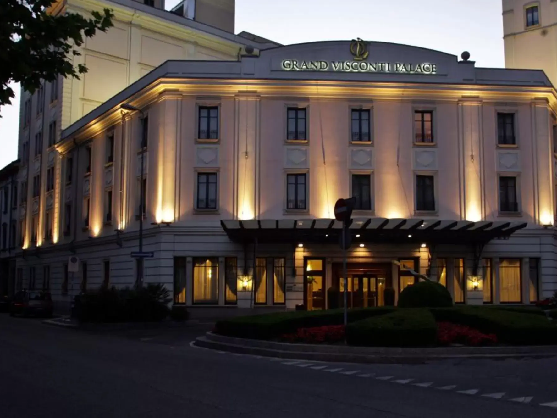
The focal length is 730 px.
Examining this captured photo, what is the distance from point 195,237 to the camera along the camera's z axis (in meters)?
36.3

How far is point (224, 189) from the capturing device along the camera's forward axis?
120 feet

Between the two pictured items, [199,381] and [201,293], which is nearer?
[199,381]

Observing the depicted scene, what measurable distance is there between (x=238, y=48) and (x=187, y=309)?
96.1 feet

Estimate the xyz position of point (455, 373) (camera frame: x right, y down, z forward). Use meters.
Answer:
(3.57, 3.31, 14.49)

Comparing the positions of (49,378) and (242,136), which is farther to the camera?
(242,136)

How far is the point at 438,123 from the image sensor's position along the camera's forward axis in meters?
36.9

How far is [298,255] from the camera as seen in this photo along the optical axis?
118 feet

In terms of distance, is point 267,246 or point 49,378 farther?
point 267,246

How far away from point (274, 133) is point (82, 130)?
1578 centimetres

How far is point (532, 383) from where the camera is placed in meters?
12.9

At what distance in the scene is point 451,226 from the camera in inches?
1325

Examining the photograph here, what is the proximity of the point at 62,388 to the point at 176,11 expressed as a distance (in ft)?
168

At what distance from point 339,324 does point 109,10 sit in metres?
13.1

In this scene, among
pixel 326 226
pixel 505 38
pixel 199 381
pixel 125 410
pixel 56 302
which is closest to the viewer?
pixel 125 410

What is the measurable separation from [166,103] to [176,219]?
5.88m

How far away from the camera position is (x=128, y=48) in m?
51.8

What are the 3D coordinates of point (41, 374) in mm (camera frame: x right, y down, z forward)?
(-4580, 3191, 14600)

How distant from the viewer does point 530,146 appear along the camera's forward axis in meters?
36.9

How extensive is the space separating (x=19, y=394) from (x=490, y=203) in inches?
1134

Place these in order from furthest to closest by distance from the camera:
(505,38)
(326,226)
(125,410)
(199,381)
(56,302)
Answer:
(505,38)
(56,302)
(326,226)
(199,381)
(125,410)

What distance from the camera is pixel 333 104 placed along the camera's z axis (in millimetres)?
36964

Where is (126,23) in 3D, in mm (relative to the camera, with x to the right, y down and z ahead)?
(-10705, -13096, 51847)
